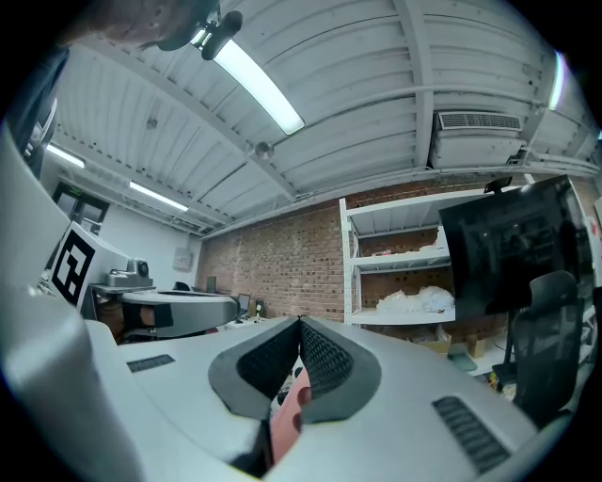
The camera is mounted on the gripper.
Q: Which one is deeper in the image, point (218, 134) or point (372, 183)?
A: point (218, 134)
B: point (372, 183)
A: B
Q: Estimate how far point (188, 142) lies from point (372, 183) in the physical scene.
A: 2.3 ft
B: 8.2 ft
C: 4.4 ft
D: 1.2 ft
A: B
Q: Does point (290, 303) appear closer to the camera than point (171, 256) in this picture?
A: Yes
B: No
A: A
Q: In three-dimensional space, how far apart are point (415, 319) and point (290, 303)?
A: 5.0 ft
B: 2.8 ft
A: A
Q: So how far away from us is point (188, 142) in this picture?
A: 4.4 ft
B: 6.9 ft
A: A
